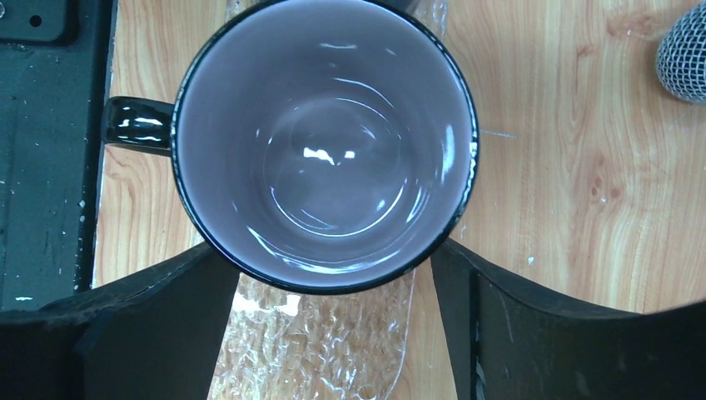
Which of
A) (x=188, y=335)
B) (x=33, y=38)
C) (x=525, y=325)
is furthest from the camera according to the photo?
(x=33, y=38)

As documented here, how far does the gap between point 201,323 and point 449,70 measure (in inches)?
4.16

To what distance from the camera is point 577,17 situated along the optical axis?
0.193 meters

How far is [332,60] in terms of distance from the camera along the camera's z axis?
0.385ft

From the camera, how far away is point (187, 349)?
10.2cm

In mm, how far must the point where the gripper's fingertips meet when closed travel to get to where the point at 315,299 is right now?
57

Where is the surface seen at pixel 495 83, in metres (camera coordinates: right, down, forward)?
(0.079, -0.062, 0.193)

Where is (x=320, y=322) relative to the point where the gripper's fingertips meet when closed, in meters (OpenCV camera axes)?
(-0.010, 0.048, 0.041)

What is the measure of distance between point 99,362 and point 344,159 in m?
0.093

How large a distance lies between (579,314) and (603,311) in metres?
0.012

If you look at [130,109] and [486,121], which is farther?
[486,121]

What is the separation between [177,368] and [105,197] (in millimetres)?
138

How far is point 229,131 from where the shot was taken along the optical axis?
11.5 centimetres

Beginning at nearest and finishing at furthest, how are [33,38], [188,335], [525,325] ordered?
[525,325], [188,335], [33,38]

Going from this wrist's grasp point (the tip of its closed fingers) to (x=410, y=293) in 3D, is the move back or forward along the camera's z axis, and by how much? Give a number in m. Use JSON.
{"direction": "forward", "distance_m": 0.041}

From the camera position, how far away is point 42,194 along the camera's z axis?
0.193 meters

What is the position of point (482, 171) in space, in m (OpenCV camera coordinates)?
(0.072, -0.015, 0.193)

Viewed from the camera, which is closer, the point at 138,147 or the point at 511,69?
the point at 138,147

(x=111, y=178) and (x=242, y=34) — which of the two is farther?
(x=111, y=178)

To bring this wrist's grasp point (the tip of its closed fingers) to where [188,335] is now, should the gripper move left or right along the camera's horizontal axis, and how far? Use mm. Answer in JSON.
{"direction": "left", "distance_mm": 40}

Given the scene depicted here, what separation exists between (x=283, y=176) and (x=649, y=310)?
0.678ft

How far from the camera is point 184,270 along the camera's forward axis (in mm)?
100

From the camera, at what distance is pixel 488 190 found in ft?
0.631

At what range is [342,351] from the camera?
190 millimetres

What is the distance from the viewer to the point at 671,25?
0.193 meters

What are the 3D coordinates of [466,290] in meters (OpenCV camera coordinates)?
(0.034, 0.027, 0.104)

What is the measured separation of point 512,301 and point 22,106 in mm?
254
